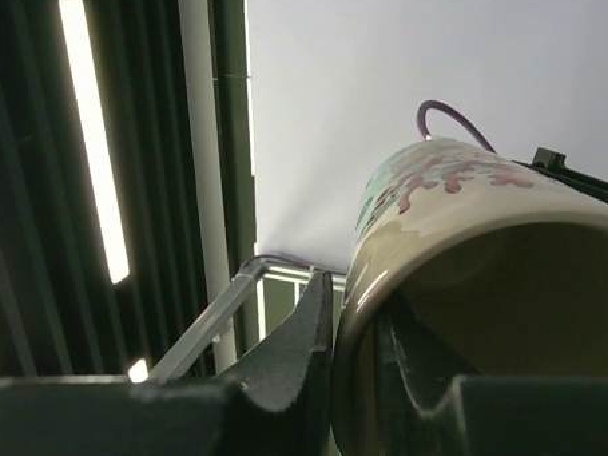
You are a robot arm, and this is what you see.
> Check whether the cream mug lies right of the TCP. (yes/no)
yes
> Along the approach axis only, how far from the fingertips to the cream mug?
2.4cm
